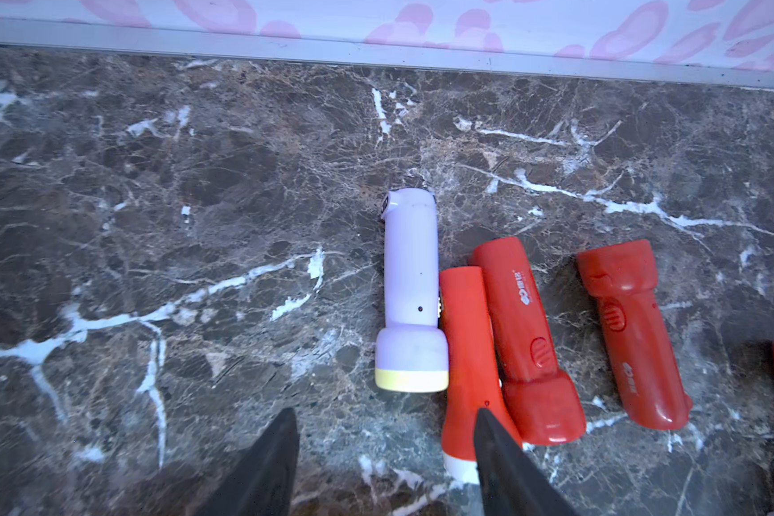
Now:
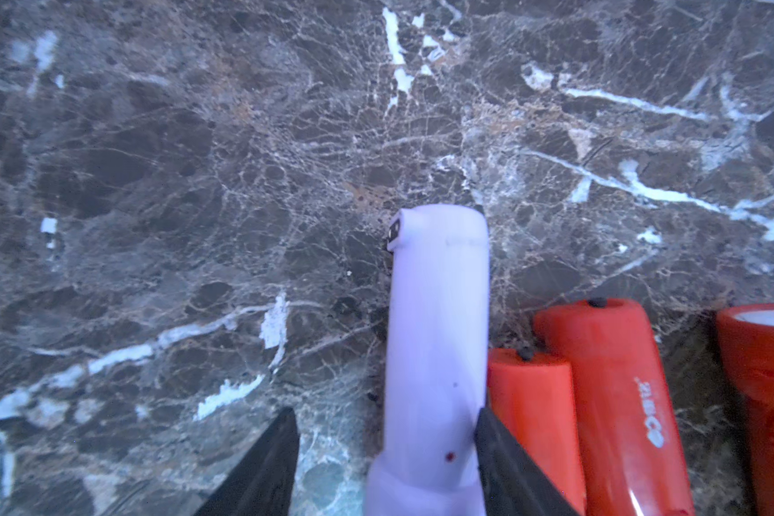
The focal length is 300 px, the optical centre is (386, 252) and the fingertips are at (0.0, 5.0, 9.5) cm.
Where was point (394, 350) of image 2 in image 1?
[387, 262]
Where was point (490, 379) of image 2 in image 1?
[440, 281]
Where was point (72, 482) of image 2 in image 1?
[199, 357]
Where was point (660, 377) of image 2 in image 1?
[528, 272]
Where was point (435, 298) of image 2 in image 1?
[407, 231]
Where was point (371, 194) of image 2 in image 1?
[369, 190]
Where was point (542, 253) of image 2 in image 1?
[472, 222]
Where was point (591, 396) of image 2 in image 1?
[493, 284]
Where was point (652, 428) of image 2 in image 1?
[523, 295]
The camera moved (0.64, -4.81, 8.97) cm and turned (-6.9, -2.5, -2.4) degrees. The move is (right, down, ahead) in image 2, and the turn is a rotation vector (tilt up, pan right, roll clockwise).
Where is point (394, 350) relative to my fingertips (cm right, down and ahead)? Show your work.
In image 1: (387, 262)
Lens distortion: small
With the camera's turn undone = (387, 262) rotated by (6.9, 2.5, 2.4) degrees = (400, 226)
Shift in y = 226 − 350 = -124 px
Pixels from centre = 226 − 252 = -26 px
Depth = (focal length × move down − pixels from centre × move ahead) ÷ shift = (300 × (-4.81) − (-26) × 8.97) ÷ (-124) = (-1443 − (-233.22)) ÷ (-124) = -1209.78 ÷ (-124) = 9.8 cm
Right of the camera ≈ 0.3 cm
Down from the camera ≈ 3.0 cm
Offset = (right, down, depth) − fingertips = (0.3, 3.0, 9.8) − (0.0, 5.0, 9.5) = (0.3, -2.0, 0.3) cm
If I closed now, would that point be between the fingertips? maybe
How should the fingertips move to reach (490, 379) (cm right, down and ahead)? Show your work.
In image 1: (440, 281)
Lens distortion: small
With the camera's turn undone = (440, 281) rotated by (6.9, 2.5, 2.4) degrees = (453, 247)
Shift in y = 247 − 379 = -132 px
Pixels from centre = 247 − 252 = -5 px
Depth = (focal length × move down − pixels from centre × move ahead) ÷ shift = (300 × (-4.81) − (-5) × 8.97) ÷ (-132) = (-1443 − (-44.85)) ÷ (-132) = -1398.15 ÷ (-132) = 10.6 cm
Right of the camera ≈ 3.7 cm
Down from the camera ≈ 4.2 cm
Offset = (right, down, depth) − fingertips = (3.7, 4.2, 10.6) − (0.0, 5.0, 9.5) = (3.7, -0.8, 1.1) cm
If I closed now, would that point be between the fingertips? maybe
